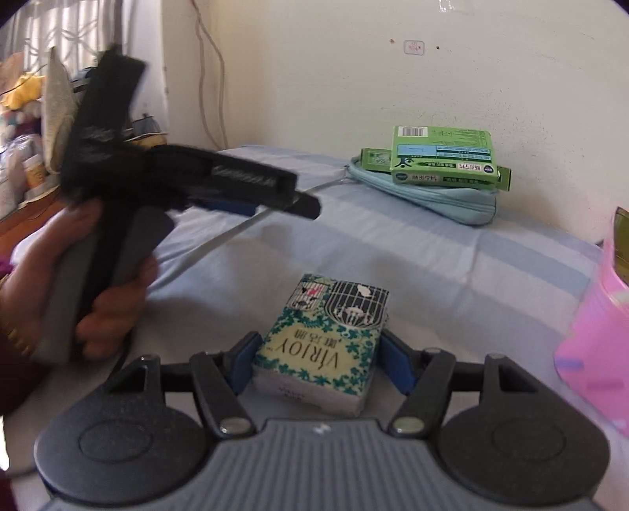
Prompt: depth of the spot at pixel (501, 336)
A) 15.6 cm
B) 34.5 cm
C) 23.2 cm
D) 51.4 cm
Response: A)

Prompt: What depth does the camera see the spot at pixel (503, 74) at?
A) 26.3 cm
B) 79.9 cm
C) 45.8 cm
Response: A)

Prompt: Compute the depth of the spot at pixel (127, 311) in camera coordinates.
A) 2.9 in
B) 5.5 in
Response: B)

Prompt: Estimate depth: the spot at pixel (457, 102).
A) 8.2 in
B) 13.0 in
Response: B)

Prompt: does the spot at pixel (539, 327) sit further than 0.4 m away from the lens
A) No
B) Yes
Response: A)

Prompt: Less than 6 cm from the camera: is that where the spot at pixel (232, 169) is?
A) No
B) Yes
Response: A)

